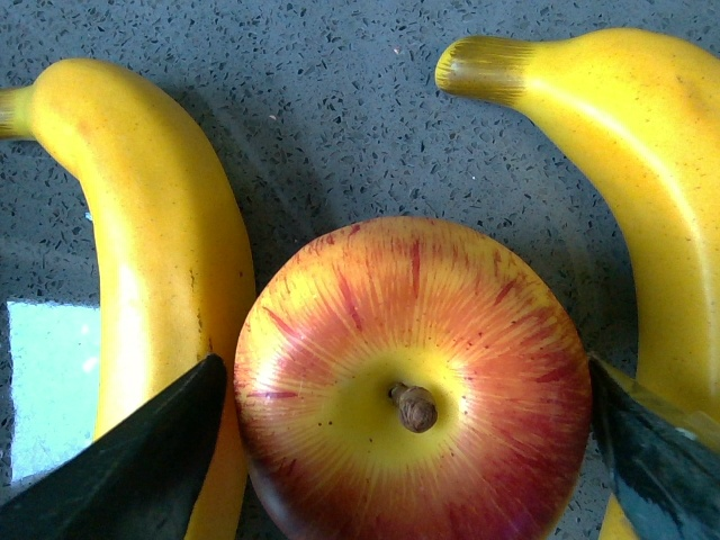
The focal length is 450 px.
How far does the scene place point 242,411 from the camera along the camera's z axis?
8.4cm

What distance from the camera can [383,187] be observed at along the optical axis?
0.15 m

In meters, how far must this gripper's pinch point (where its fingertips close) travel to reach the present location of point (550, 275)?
0.07

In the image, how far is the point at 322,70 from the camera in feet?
0.52

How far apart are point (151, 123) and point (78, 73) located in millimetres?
33

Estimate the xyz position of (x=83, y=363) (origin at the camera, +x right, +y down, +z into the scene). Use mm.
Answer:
(-92, 30, 148)

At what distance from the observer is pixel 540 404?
76mm

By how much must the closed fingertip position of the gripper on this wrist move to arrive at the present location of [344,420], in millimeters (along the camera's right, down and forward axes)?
(-11, 4, -23)

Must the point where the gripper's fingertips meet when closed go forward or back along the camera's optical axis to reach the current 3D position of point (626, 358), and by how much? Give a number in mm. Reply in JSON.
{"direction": "forward", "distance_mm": 35}

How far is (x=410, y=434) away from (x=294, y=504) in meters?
0.02

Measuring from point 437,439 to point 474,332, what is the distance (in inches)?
0.77

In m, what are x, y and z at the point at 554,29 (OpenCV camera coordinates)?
(0.068, -0.086, 0.156)

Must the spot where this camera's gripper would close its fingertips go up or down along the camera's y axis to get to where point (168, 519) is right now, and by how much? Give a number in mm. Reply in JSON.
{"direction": "down", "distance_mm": 17}

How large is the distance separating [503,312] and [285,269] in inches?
1.68

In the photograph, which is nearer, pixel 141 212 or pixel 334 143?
pixel 141 212

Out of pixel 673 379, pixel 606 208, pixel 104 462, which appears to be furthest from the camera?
pixel 606 208

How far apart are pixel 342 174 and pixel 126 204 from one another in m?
0.07

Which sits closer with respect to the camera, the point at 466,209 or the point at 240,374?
the point at 240,374

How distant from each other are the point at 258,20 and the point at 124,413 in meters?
0.14

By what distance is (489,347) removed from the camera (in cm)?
7.7

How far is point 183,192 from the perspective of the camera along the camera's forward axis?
11.6 cm

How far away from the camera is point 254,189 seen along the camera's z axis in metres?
0.15

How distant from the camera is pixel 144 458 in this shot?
6.7cm

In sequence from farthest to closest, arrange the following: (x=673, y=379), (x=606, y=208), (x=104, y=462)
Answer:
(x=606, y=208), (x=673, y=379), (x=104, y=462)

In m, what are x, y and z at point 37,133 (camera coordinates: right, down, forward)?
(-0.099, -0.044, 0.136)

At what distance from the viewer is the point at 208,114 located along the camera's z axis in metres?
0.16

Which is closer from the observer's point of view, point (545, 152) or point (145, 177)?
point (145, 177)
